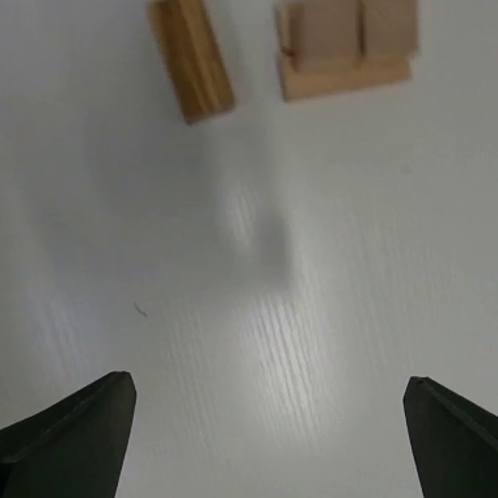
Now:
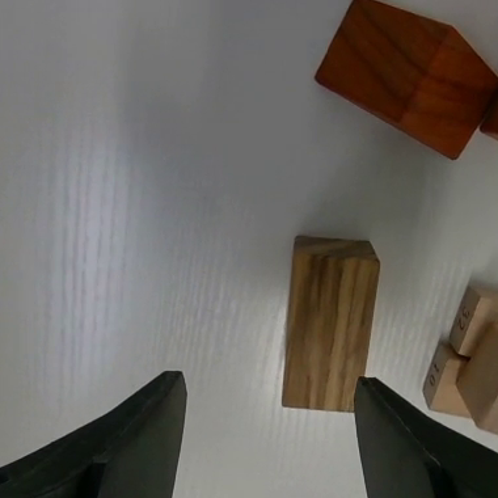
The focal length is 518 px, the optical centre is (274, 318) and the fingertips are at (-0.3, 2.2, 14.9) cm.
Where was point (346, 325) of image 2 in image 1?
[198, 37]
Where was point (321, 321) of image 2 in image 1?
[181, 41]
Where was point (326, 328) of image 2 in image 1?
[186, 45]
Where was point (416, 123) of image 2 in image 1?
out of view
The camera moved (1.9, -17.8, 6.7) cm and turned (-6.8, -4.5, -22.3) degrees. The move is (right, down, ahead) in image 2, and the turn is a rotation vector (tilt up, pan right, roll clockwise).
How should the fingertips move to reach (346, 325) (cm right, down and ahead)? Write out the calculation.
Same point in image 1: (198, 37)
Lens distortion: small
Corrected for the turn = (198, 37) rotated by (6.8, 4.5, 22.3) degrees = (367, -48)
Shift in y = -48 - 325 = -373 px
Pixels from centre = -48 - 318 = -366 px
Depth = (focal length * move down - pixels from centre * move ahead) / shift = (518 * (-17.8) - (-366) * 6.7) / (-373) = (-9220.4 - (-2452.2)) / (-373) = -6768.2 / (-373) = 18.1 cm
Right of the camera = (x - centre x) * depth / focal length = (346 - 274) * 18.1 / 518 = 2.5 cm
Down from the camera = (y - centre y) * depth / focal length = (325 - 318) * 18.1 / 518 = 0.2 cm
Offset = (right, down, depth) - fingertips = (2.5, 0.2, 18.1) - (-0.3, 2.2, 14.9) = (2.8, -2.0, 3.2) cm
Between the fingers? no
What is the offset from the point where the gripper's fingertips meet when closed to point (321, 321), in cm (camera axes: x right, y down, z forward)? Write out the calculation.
Same point in image 1: (181, 41)
Lens distortion: small
Corrected for the turn = (181, 41) rotated by (6.8, 4.5, 22.3) degrees = (348, -50)
Shift in y = -50 - 321 = -371 px
Pixels from centre = -50 - 318 = -368 px
Depth = (focal length * move down - pixels from centre * move ahead) / shift = (518 * (-17.8) - (-368) * 6.7) / (-371) = (-9220.4 - (-2465.6)) / (-371) = -6754.8 / (-371) = 18.2 cm
Right of the camera = (x - centre x) * depth / focal length = (321 - 274) * 18.2 / 518 = 1.7 cm
Down from the camera = (y - centre y) * depth / focal length = (321 - 318) * 18.2 / 518 = 0.1 cm
Offset = (right, down, depth) - fingertips = (1.7, 0.1, 18.2) - (-0.3, 2.2, 14.9) = (2.0, -2.1, 3.3) cm
Between the fingers? no
